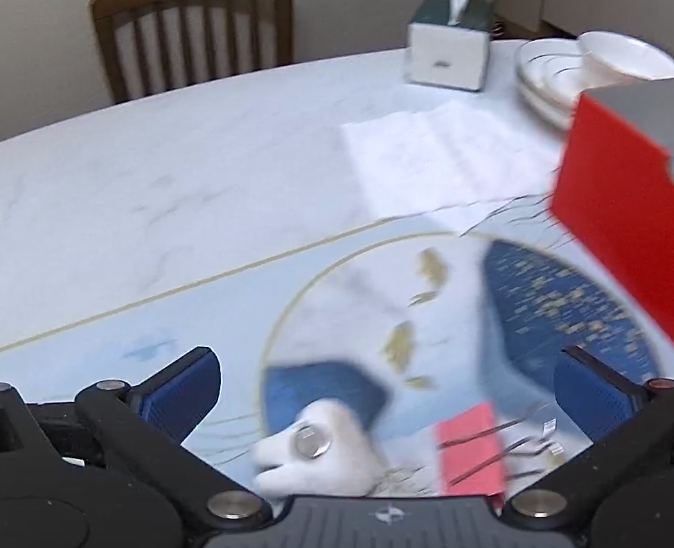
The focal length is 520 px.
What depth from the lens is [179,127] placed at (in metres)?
0.488

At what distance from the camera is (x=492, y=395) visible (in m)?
0.279

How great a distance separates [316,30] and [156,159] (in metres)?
0.913

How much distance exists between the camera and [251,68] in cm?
112.5

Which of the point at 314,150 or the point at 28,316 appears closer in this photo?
the point at 28,316

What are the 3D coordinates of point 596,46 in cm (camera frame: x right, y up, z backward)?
(26.6, 23.3, -45.1)

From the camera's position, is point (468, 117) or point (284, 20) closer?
point (468, 117)

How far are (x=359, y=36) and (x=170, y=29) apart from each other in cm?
49.9

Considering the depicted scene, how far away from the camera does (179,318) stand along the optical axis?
32.5 centimetres

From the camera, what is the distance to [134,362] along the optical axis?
300 mm

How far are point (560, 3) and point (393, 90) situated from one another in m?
2.294

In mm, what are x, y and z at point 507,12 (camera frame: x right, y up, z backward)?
(966, 1501, -2604)

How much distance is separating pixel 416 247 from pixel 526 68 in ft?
0.811

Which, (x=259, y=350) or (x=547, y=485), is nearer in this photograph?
(x=547, y=485)

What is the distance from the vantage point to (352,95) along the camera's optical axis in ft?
1.731

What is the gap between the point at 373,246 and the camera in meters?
0.367

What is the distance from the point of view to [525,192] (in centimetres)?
40.6

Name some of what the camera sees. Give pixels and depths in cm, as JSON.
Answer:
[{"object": "red binder clip", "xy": [469, 447], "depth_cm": 24.4}]
